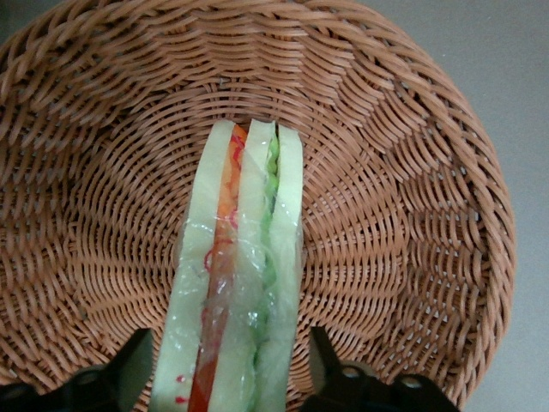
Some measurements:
The sandwich at pixel column 241, row 284 or the basket floor at pixel column 104, row 215: which one is farther away from the camera?
=> The basket floor
So how far away from us is the point at column 370, row 133 in this picture?
=> ~189 mm
If I'm looking through this camera, how far away is the point at column 479, row 273?
=> ~174 mm
